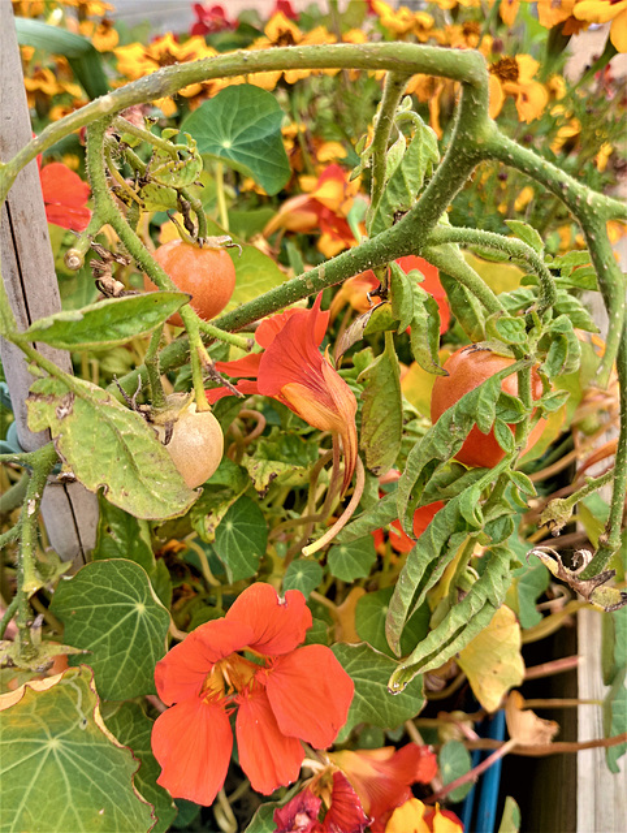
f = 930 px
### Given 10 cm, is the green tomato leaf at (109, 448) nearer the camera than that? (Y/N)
N.

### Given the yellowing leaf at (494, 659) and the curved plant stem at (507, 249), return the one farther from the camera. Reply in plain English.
In this photo, of the yellowing leaf at (494, 659) and the curved plant stem at (507, 249), the more distant one is the yellowing leaf.

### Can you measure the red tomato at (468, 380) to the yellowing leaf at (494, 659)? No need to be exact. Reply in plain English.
Taking depth into account, the red tomato at (468, 380) and the yellowing leaf at (494, 659) are 16 cm apart.

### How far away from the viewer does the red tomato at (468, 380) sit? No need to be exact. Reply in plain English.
The red tomato at (468, 380) has a depth from the camera of 24 cm.

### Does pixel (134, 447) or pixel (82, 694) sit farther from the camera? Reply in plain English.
Of pixel (134, 447) and pixel (82, 694), the one farther from the camera is pixel (82, 694).

